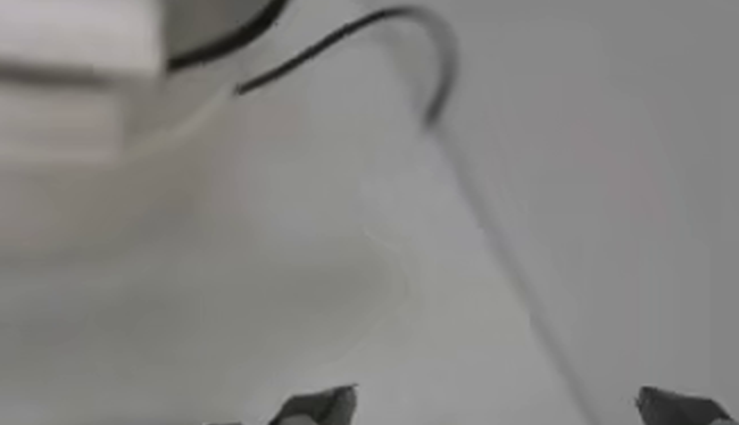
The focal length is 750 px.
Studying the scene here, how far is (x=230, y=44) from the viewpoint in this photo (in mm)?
379

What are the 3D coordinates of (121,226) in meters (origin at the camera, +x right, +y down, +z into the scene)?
(-0.134, 0.008, 0.430)

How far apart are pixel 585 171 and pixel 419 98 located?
140 mm

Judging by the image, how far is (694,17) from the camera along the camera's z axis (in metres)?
0.459

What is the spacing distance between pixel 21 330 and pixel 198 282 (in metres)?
0.089

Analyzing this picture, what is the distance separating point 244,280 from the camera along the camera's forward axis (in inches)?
17.32

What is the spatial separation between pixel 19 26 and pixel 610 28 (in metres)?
0.374

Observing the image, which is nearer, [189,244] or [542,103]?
[189,244]

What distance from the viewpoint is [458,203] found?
53.8 cm

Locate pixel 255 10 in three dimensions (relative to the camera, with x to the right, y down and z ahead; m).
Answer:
(-0.053, -0.097, 0.368)

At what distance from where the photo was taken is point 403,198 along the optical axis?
0.520 meters

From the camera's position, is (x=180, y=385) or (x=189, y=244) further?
(x=189, y=244)

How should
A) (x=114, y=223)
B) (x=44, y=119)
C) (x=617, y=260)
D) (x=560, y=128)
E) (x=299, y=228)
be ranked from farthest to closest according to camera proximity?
(x=560, y=128), (x=617, y=260), (x=299, y=228), (x=114, y=223), (x=44, y=119)

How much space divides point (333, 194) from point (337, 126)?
6.0 cm

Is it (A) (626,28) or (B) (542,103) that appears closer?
(A) (626,28)

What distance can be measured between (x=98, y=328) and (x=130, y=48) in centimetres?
15.0

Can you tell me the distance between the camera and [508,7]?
2.012 feet

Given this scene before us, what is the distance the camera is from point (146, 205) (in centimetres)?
44.2

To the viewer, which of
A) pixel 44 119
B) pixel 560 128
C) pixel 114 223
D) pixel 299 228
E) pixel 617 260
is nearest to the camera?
pixel 44 119

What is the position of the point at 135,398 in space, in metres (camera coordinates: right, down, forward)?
(-0.112, 0.091, 0.378)

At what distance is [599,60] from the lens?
52.7 cm

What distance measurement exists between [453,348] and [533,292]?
0.087 m

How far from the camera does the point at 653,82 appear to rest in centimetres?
49.1
